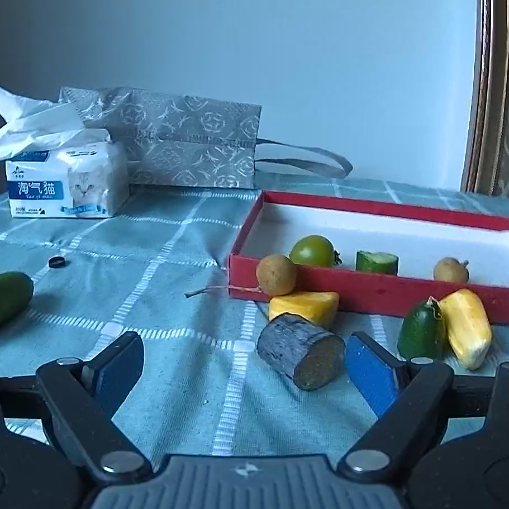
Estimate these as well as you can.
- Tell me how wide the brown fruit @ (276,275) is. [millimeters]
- 27 mm
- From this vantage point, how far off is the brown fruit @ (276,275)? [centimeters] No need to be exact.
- 26 cm
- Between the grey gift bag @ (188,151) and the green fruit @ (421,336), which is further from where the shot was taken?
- the grey gift bag
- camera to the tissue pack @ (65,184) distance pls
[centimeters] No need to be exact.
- 42 cm
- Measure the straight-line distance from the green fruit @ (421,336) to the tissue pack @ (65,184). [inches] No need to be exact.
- 15 in
